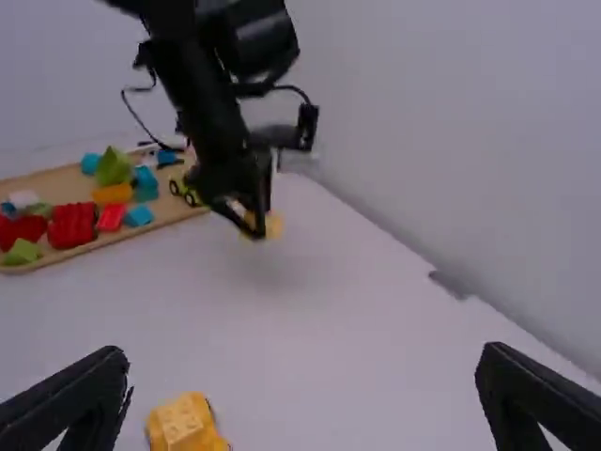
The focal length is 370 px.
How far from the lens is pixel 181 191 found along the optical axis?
659 mm

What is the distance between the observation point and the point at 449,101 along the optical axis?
20.32 inches

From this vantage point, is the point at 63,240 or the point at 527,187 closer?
the point at 527,187

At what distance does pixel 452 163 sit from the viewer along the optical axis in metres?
0.54

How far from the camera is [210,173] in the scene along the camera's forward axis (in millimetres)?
354

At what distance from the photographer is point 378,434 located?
37.3 cm

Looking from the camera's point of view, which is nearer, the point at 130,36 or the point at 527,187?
the point at 527,187

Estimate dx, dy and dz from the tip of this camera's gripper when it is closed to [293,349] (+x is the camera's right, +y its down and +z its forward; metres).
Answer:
(-0.011, 0.109, 0.350)

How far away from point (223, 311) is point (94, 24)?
0.66 m

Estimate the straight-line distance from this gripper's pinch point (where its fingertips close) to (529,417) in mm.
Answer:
52

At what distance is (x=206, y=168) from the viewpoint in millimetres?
355

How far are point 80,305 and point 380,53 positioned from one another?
0.57 meters

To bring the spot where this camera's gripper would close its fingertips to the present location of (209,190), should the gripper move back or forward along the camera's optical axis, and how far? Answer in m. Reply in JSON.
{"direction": "forward", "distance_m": 0.270}

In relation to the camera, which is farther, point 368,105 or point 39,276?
point 368,105

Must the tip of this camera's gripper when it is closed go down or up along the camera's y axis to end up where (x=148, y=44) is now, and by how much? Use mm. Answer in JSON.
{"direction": "up", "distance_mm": 190}

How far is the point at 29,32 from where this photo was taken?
2.235 ft

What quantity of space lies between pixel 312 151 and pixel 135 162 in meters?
0.51

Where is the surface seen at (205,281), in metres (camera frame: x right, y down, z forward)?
(-0.136, 0.073, 0.519)

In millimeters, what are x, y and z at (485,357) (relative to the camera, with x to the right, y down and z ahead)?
(46, 32, 92)

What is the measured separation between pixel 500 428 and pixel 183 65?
0.33 meters

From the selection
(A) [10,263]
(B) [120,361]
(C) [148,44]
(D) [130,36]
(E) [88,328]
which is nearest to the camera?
(B) [120,361]

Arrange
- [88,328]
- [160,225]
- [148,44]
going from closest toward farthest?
[148,44], [88,328], [160,225]

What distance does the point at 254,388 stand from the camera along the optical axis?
400 millimetres

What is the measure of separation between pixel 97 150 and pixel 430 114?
26.92 inches

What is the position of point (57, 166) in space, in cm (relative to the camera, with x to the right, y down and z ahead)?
(-47.2, -12.2, 70.5)

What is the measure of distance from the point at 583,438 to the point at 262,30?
0.35 meters

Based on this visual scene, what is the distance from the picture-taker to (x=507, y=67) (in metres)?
0.45
